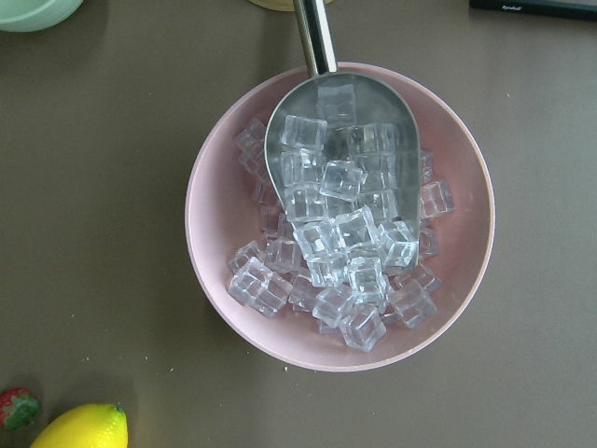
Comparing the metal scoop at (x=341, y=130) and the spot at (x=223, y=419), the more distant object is the spot at (x=223, y=419).
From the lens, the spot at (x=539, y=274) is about 14.7 inches away.
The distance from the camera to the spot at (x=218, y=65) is 14.9 inches.
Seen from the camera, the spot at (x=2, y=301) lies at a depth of 14.7 inches.
